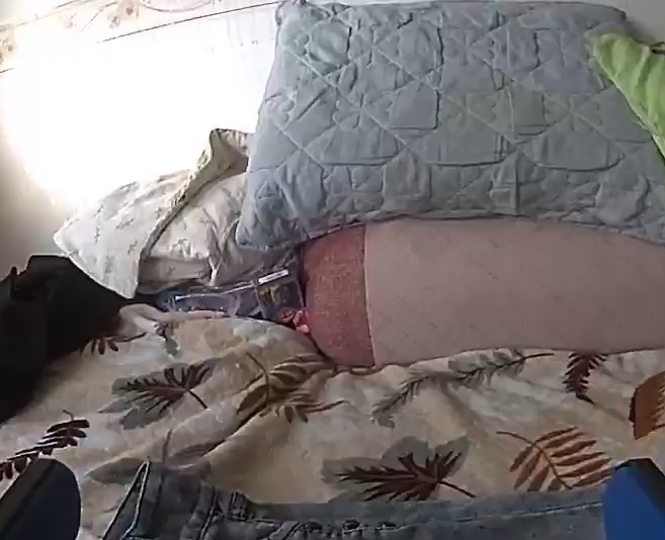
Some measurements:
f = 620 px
The image puts point (92, 256) at a depth of eighty-eight centimetres.
The distance from point (169, 252) to point (92, 256) is thirteen centimetres.
Point (229, 438) is at a depth of sixty-four centimetres.
